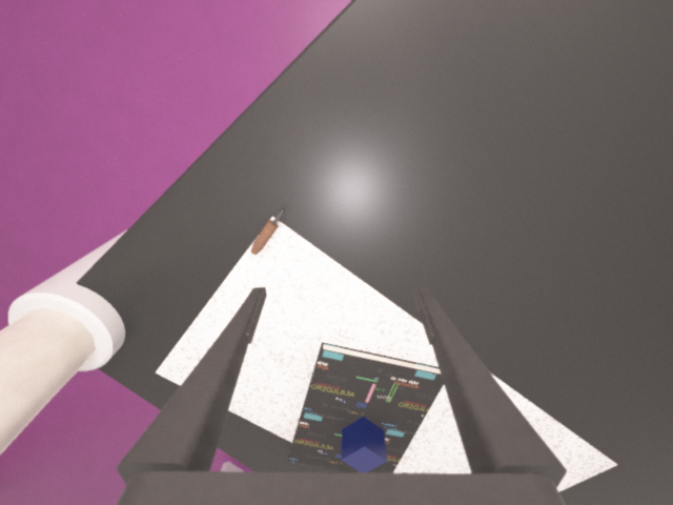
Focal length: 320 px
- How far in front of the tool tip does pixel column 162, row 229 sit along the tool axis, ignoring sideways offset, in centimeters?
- 8.2cm
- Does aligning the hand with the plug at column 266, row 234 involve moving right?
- nope
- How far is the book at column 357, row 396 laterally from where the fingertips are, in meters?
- right by 0.018m
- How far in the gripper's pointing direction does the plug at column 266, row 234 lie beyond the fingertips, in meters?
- 0.070m
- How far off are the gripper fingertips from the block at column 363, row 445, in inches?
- 8.1in
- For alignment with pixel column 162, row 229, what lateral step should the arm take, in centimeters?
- left by 14.2cm
